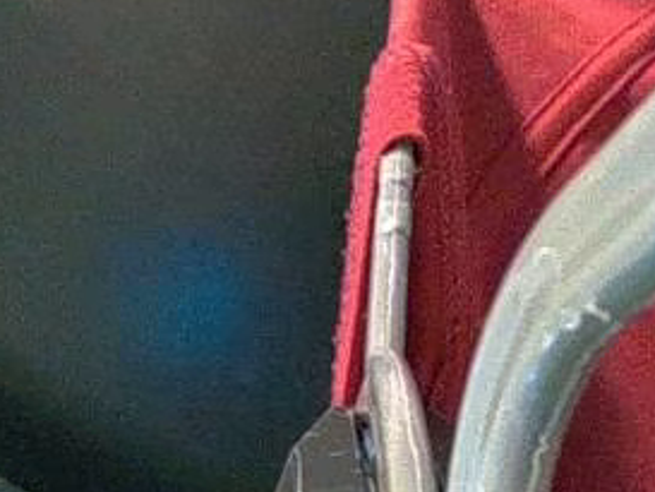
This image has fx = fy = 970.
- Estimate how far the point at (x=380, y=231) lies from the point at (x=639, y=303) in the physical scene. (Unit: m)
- 0.049 meters
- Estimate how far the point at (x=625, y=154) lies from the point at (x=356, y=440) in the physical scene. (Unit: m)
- 0.040 meters
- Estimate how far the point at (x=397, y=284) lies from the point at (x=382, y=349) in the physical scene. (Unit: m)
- 0.008 meters
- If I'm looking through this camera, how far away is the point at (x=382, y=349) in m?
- 0.097 meters
